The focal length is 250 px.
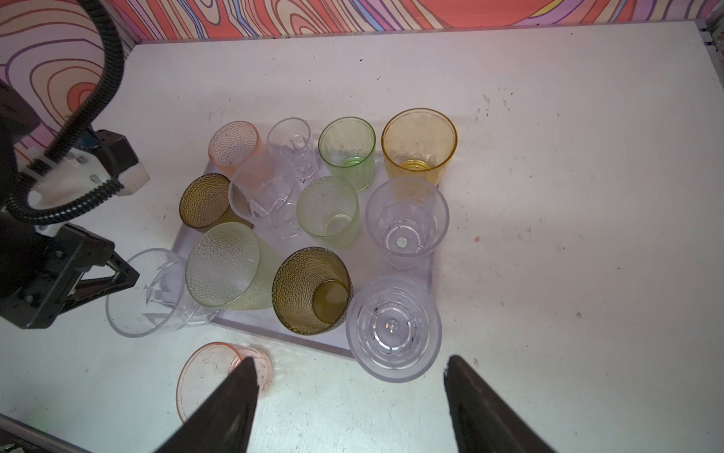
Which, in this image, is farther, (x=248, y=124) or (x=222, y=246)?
(x=248, y=124)

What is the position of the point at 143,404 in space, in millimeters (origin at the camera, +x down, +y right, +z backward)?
(214, -262, -325)

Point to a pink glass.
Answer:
(214, 378)

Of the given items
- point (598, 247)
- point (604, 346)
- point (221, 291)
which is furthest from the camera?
point (598, 247)

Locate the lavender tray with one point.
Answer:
(309, 340)

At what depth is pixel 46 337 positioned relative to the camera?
0.382m

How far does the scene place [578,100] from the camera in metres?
0.377

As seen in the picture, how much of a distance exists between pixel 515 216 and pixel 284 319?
30.8 centimetres

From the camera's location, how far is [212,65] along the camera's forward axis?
55.4cm

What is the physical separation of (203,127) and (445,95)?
0.446 meters

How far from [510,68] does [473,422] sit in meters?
0.509

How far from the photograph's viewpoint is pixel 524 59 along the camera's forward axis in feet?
1.381

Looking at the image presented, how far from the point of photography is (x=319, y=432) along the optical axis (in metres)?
0.282

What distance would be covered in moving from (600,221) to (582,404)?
19.7 cm

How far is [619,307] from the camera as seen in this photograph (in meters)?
0.278

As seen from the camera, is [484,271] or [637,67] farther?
[637,67]

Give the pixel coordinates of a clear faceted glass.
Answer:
(145, 291)

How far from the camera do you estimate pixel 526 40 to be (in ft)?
1.425

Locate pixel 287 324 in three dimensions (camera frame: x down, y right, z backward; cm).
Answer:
(8.5, -5.5, -23.1)

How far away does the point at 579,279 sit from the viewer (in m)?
0.294
